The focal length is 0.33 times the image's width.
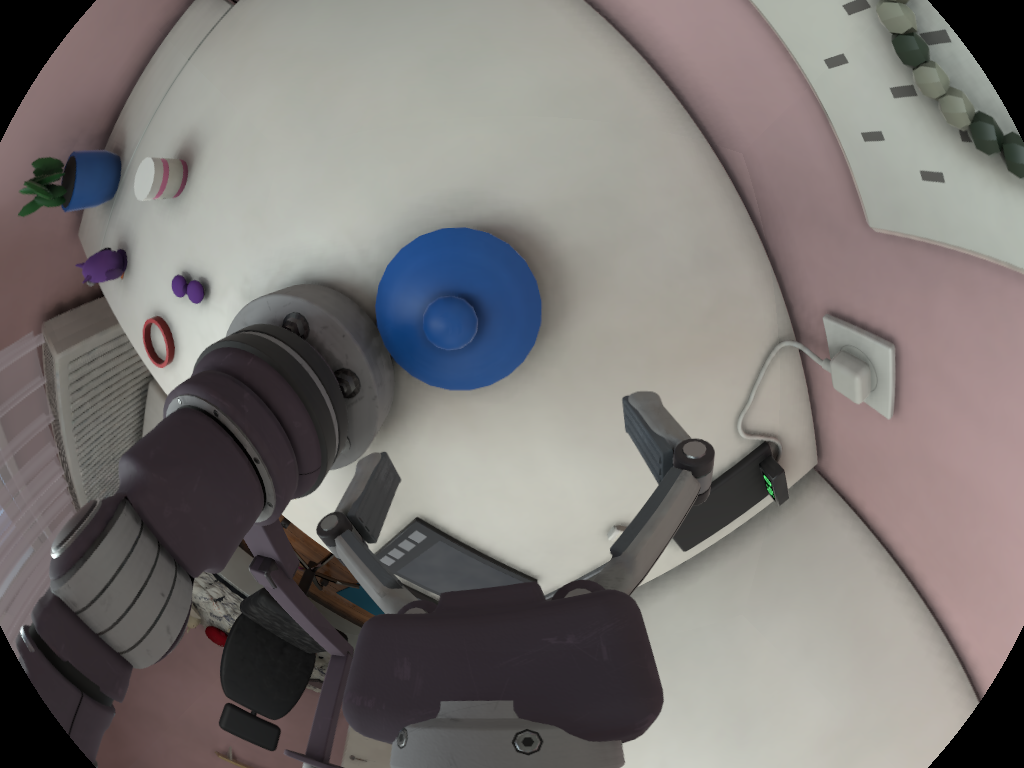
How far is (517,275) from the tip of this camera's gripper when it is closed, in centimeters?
13.0

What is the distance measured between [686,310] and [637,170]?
0.129 m

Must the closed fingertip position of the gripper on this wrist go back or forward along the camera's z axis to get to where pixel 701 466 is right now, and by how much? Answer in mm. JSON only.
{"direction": "back", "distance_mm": 50}

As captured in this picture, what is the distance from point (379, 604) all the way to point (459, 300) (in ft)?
0.558

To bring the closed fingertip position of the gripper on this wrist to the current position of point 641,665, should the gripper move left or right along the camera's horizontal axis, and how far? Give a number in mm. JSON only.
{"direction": "right", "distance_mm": 22}

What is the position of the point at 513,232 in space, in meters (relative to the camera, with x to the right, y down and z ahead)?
(0.001, -0.117, 0.246)

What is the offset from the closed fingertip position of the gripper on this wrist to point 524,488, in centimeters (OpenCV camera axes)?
(1.6, 8.9, 22.3)

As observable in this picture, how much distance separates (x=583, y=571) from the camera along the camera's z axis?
42.3cm

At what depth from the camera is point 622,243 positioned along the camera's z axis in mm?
249

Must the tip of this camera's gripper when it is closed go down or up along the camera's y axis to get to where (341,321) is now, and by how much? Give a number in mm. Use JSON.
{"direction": "up", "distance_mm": 68}

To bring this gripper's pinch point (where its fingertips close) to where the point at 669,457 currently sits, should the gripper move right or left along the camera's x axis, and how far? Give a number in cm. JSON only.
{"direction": "right", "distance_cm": 4.8}

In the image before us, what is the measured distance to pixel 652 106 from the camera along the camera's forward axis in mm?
197

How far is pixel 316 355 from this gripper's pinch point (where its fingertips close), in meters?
0.162

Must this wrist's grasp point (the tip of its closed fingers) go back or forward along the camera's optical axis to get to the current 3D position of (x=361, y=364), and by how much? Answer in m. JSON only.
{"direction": "forward", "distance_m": 0.112}

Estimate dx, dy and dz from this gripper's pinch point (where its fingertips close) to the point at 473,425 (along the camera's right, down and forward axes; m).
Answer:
(-0.033, 0.017, 0.189)

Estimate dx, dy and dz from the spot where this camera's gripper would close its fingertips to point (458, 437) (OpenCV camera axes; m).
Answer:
(-0.048, 0.030, 0.195)

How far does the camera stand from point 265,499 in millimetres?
164

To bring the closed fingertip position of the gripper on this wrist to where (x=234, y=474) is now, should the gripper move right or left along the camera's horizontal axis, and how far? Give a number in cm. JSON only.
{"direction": "left", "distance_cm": 14.3}

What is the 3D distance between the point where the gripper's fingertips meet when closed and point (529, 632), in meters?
0.085

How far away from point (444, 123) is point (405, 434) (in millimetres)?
280
